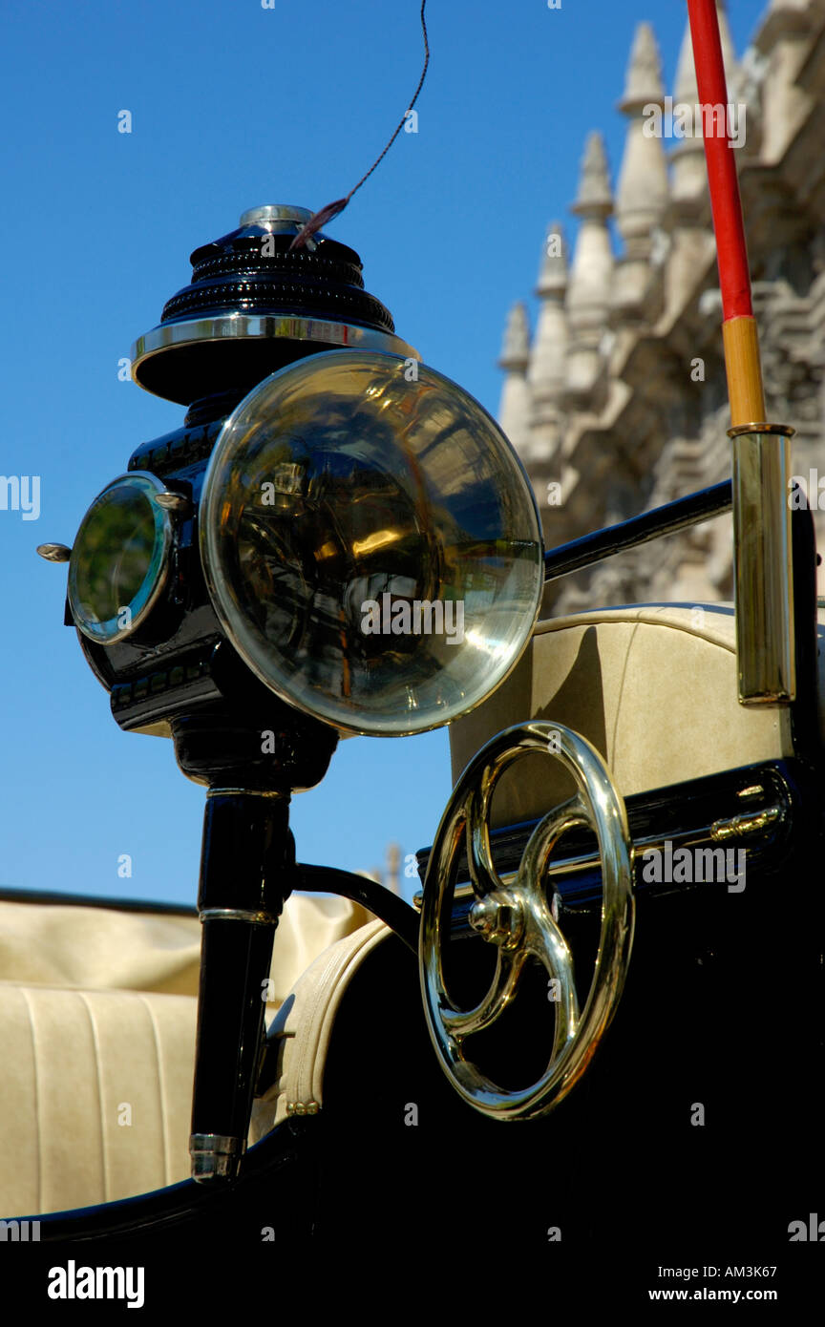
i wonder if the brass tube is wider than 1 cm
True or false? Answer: true
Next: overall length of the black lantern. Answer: 53 cm
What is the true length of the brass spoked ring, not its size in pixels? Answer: 20 cm
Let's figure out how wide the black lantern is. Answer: 27 cm
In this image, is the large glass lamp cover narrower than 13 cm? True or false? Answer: false
